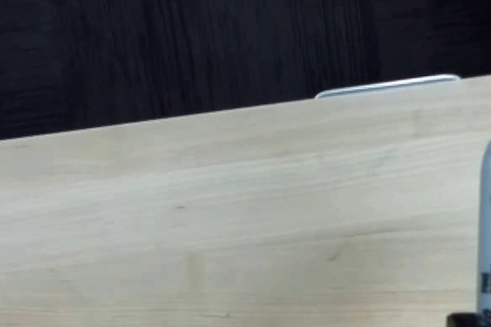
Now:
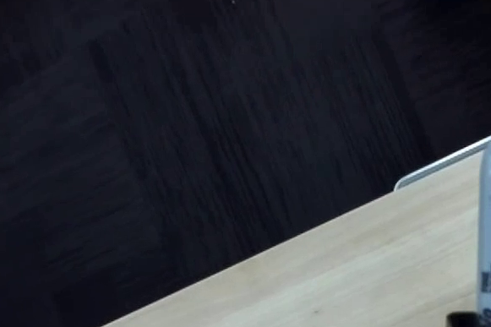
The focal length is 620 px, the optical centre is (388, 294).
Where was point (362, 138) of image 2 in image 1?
[312, 40]
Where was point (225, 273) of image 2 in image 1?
[86, 132]
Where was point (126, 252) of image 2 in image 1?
[19, 80]
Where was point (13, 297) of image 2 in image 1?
out of view
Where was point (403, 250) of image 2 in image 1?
[295, 168]
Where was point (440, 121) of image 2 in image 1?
[397, 49]
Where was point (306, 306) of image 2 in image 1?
[171, 197]
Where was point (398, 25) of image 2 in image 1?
out of view
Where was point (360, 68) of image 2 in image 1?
out of view
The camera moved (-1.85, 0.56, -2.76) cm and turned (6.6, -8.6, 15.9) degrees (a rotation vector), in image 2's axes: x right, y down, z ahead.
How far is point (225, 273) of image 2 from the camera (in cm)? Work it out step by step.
Match in image 1: (86, 132)
Lens distortion: small
With the camera's turn undone = (86, 132) rotated by (-6.6, 8.6, -15.9) degrees = (176, 282)
Parallax in x = 176 − 225 = -49 px
Pixels from centre = 176 − 388 = -212 px
Depth = (focal length × move right − pixels from centre × move ahead) / parallax = (620 × (-1.85) − (-212) × (-2.76)) / (-49) = (-1147 − 585.12) / (-49) = -1732.12 / (-49) = 35.3 cm
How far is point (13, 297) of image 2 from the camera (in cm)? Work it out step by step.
Match in image 1: out of view, so can't triangulate
Depth by eye ≈ 143.0 cm
